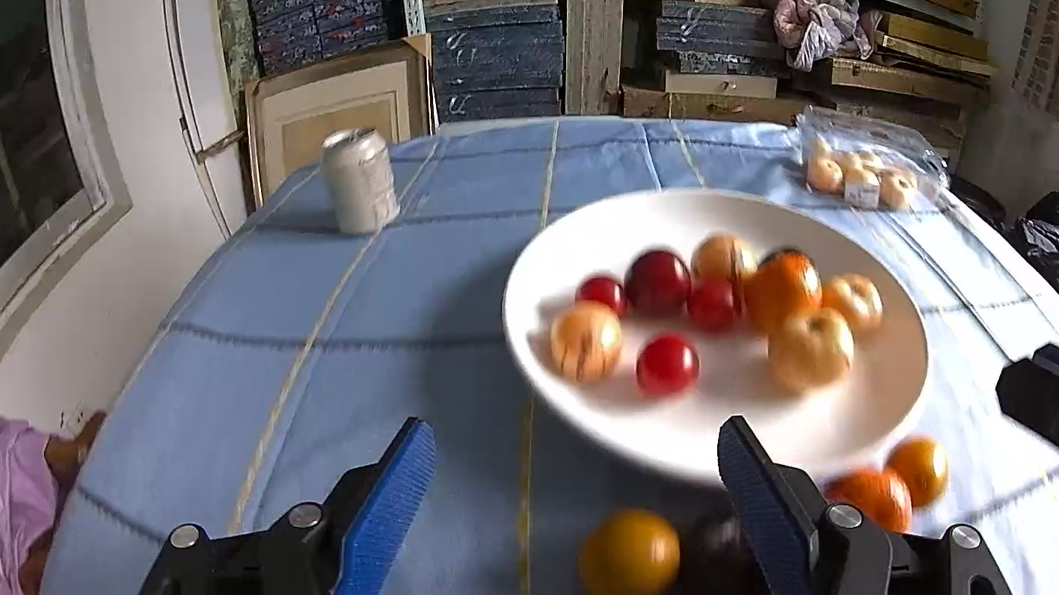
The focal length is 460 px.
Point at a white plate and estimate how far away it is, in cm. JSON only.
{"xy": [835, 429], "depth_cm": 20.2}
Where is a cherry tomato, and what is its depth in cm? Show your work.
Location: (668, 365)
Endpoints: (636, 364), (698, 364)
Span in the image = 698 − 636 = 62 px
Physical span ≈ 3.1 cm
Distance = focal length × physical span / span in the image = 460 × 3.1 / 62 = 23.0 cm
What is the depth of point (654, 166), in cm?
48.6
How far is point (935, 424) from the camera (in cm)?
20.6
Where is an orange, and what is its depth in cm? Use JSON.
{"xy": [784, 288], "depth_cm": 23.7}
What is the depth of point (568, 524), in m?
0.186
